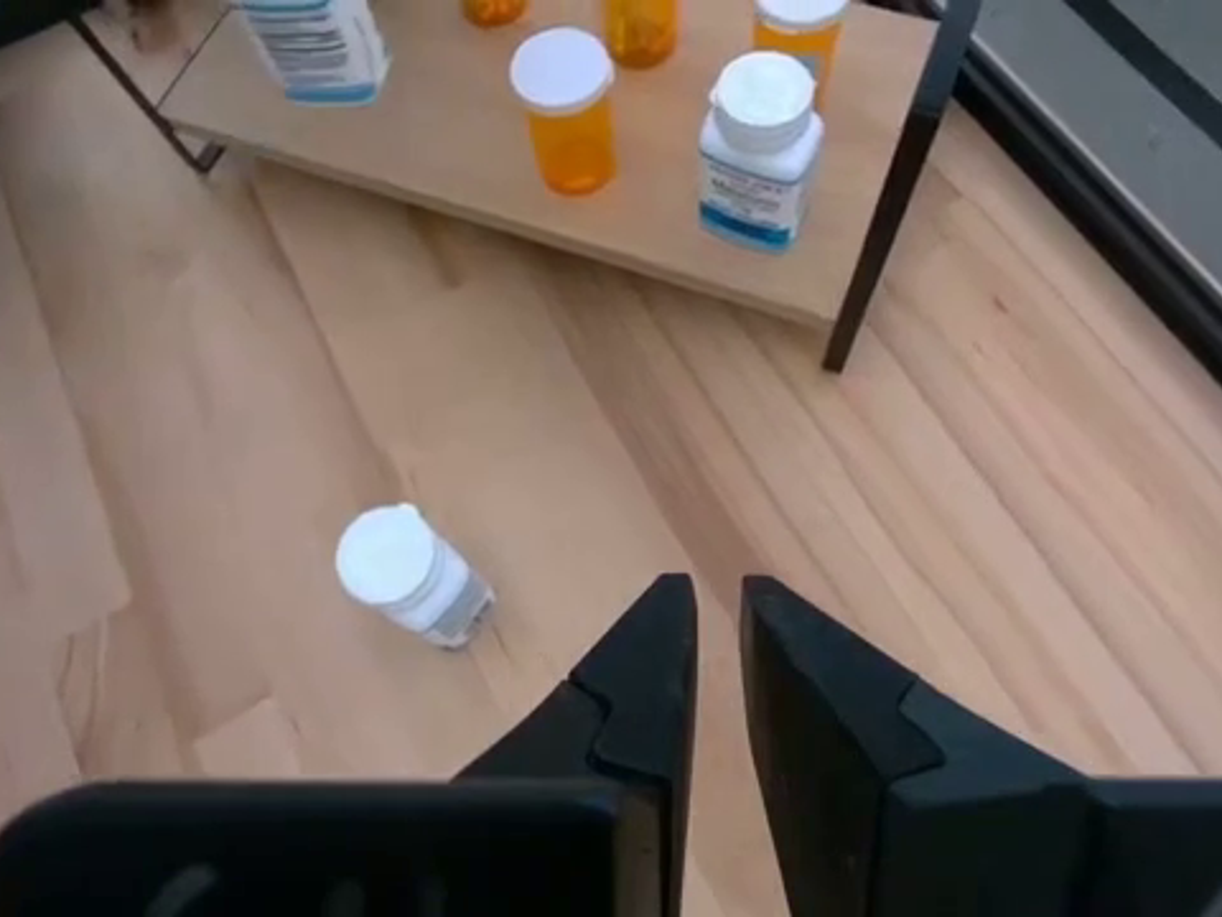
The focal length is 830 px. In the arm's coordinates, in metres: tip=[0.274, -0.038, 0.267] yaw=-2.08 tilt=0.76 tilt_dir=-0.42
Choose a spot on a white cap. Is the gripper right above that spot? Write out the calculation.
White cap: at (558, 62)
Going straight down, the gripper lands at: (721, 745)
Gap right in the picture ≈ -0.063 m
Gap up in the picture ≈ 0.280 m
Picture right, in the arm's axes = (cos(yaw), sin(yaw)) = (cos(-2.08), sin(-2.08)) = (-0.487, -0.873)
Picture up, in the arm's axes = (-sin(yaw), cos(yaw)) = (0.873, -0.487)
Move = gap right * picture right + gap up * picture up = -0.063 * (-0.487, -0.873) + 0.280 * (0.873, -0.487) = (0.275, -0.081) m
Goal = tip + move = (0.274, -0.038) + (0.275, -0.081) = (0.549, -0.119) m
Distance to move = sqrt(0.275^2 + (-0.081)^2) = 0.287 m
Lined up (within 0.02 m)? 0.287 >= 0.02, so no
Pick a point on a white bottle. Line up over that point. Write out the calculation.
White bottle: at (762, 128)
Going straight down, the gripper lands at: (721, 745)
Gap right in the picture ≈ 0.023 m
Gap up in the picture ≈ 0.225 m
Picture right, in the arm's axes = (cos(yaw), sin(yaw)) = (cos(-2.08), sin(-2.08)) = (-0.487, -0.873)
Picture up, in the arm's axes = (-sin(yaw), cos(yaw)) = (0.873, -0.487)
Move = gap right * picture right + gap up * picture up = 0.023 * (-0.487, -0.873) + 0.225 * (0.873, -0.487) = (0.185, -0.130) m
Goal = tip + move = (0.274, -0.038) + (0.185, -0.130) = (0.459, -0.168) m
Distance to move = sqrt(0.185^2 + (-0.130)^2) = 0.226 m
Lined up before the move (within 0.02 m)? 0.226 >= 0.02, so no
